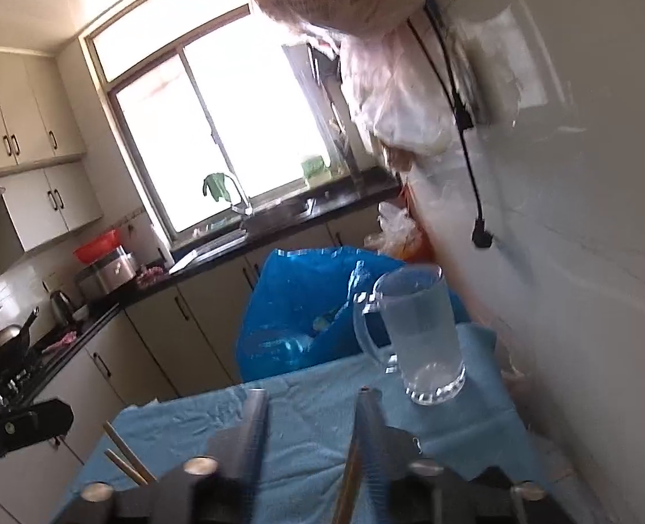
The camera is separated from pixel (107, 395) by 4ft.
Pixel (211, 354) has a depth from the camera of 5ft.
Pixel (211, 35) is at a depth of 6ft.
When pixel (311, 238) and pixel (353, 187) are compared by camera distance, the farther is pixel (353, 187).
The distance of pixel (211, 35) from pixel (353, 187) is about 4ft.
